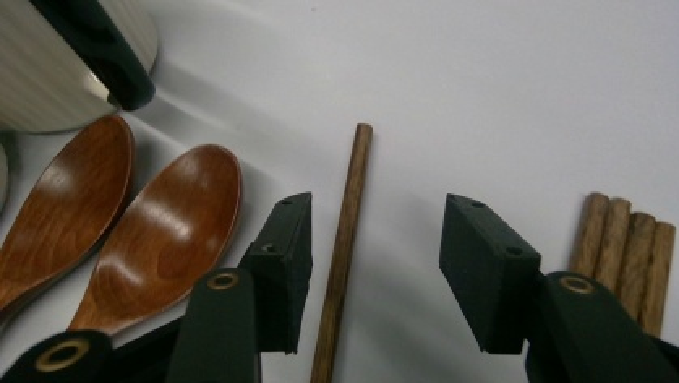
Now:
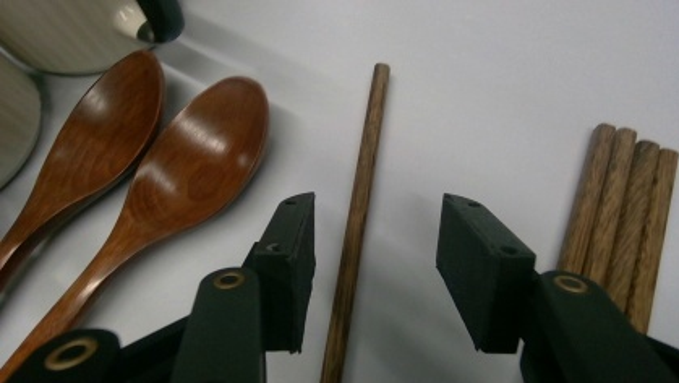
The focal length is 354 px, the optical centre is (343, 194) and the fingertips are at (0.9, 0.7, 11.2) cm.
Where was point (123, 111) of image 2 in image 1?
[94, 176]
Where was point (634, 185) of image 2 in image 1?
[629, 265]
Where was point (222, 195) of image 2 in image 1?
[192, 275]
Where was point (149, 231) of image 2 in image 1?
[113, 319]
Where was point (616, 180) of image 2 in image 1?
[609, 259]
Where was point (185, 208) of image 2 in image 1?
[153, 289]
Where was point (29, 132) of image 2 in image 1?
out of view
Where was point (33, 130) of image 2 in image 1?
[0, 194]
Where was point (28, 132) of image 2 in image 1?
out of view
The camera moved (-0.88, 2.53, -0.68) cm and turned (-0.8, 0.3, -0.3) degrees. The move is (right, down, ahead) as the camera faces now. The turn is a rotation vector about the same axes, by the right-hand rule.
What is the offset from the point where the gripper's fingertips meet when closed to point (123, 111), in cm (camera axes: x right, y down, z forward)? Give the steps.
Match in image 1: (94, 176)
Lens distortion: small
Without the rotation = (94, 176) rotated by (0.8, -0.3, 0.3) degrees = (91, 170)
Shift in y = 170 − 111 = 59 px
Pixels from centre = 170 − 194 = -24 px
Depth = (focal length × move down − pixels from centre × move ahead) / shift = (354 × 2.53 − (-24) × (-0.68)) / 59 = (895.62 − 16.32) / 59 = 879.3 / 59 = 14.9 cm
Right of the camera = (x − centre x) × depth / focal length = (123 − 343) × 14.9 / 354 = -9.3 cm
Down from the camera = (y − centre y) × depth / focal length = (111 − 194) × 14.9 / 354 = -3.5 cm
From the fingertips = (right, down, depth) − fingertips = (-9.3, -3.5, 14.9) − (0.9, 0.7, 11.2) = (-10.2, -4.2, 3.7) cm
If I closed now, would that point be between the fingertips? no
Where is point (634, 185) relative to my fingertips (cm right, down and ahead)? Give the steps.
Match in image 1: (629, 265)
Lens distortion: small
Without the rotation = (629, 265) rotated by (0.8, -0.3, 0.3) degrees = (625, 261)
Shift in y = 261 − 185 = 76 px
Pixels from centre = 261 − 194 = 67 px
Depth = (focal length × move down − pixels from centre × move ahead) / shift = (354 × 2.53 − 67 × (-0.68)) / 76 = (895.62 − (-45.56)) / 76 = 941.18 / 76 = 12.4 cm
Right of the camera = (x − centre x) × depth / focal length = (634 − 343) × 12.4 / 354 = 10.2 cm
Down from the camera = (y − centre y) × depth / focal length = (185 − 194) × 12.4 / 354 = -0.3 cm
From the fingertips = (right, down, depth) − fingertips = (10.2, -0.3, 12.4) − (0.9, 0.7, 11.2) = (9.3, -1.0, 1.2) cm
If I closed now, would that point be between the fingertips? no
